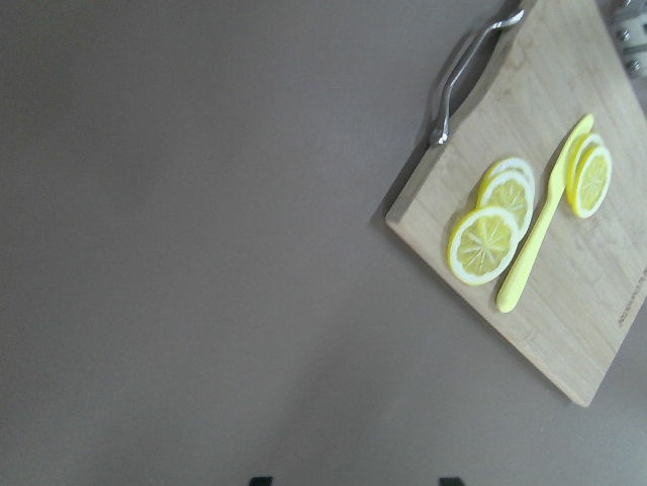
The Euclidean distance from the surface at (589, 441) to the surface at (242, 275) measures 48cm.
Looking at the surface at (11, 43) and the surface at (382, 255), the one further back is the surface at (382, 255).
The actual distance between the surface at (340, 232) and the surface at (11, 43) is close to 20cm.
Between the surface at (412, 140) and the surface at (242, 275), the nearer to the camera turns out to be the surface at (242, 275).
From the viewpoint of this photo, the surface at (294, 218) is 30cm away.
